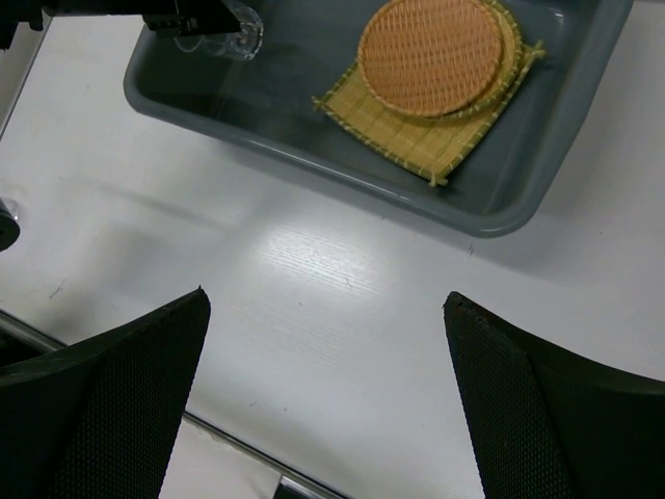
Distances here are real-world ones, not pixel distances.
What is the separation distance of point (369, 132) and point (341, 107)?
55 mm

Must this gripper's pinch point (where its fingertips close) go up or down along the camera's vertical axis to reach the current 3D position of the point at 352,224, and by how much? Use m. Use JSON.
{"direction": "up", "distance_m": 0.049}

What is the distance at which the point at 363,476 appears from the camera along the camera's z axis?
1.624 feet

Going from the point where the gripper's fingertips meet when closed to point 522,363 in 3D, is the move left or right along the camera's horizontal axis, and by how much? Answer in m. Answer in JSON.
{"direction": "right", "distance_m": 0.043}

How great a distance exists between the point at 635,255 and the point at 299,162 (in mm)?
392

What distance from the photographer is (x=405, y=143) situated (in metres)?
0.54

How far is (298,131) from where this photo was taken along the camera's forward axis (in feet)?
1.93

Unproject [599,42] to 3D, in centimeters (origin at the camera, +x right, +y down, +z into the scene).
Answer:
(23.6, -18.8, 37.1)

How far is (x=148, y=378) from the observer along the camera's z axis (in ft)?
0.34

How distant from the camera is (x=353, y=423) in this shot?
1.666ft

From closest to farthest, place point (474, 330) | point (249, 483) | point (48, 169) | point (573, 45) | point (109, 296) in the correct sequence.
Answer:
point (474, 330)
point (573, 45)
point (249, 483)
point (109, 296)
point (48, 169)

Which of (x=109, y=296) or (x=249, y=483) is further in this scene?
(x=109, y=296)

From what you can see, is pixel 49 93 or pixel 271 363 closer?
pixel 271 363

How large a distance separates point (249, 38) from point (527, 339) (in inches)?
23.42

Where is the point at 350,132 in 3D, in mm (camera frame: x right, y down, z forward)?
(12, -153, 549)

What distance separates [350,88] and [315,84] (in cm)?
6.0

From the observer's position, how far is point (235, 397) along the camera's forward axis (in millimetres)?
554

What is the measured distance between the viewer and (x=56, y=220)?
686 mm

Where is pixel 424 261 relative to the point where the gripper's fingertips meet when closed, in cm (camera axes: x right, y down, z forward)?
(11.0, 0.0, 36.8)

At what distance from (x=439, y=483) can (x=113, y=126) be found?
0.73 m

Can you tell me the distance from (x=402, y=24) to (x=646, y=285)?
44.0cm

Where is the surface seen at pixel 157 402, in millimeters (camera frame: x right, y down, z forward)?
(-49, 42, 108)

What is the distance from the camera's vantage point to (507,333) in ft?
0.33

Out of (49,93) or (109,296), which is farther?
(49,93)

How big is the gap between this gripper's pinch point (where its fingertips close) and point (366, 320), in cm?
38.5

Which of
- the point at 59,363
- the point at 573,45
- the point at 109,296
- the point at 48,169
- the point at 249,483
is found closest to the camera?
the point at 59,363

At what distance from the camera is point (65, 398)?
73 mm
